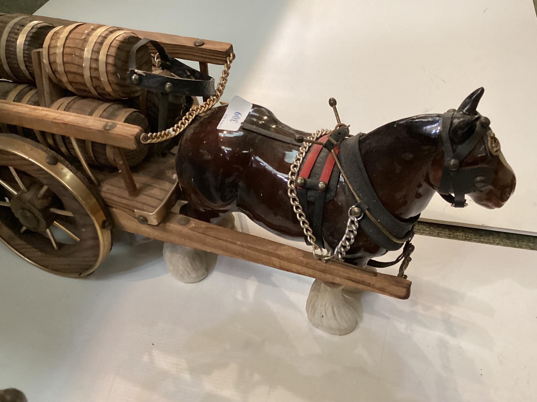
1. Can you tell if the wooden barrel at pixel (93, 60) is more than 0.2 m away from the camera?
Yes
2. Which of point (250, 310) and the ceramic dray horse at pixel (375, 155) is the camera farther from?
Point (250, 310) sits farther back.
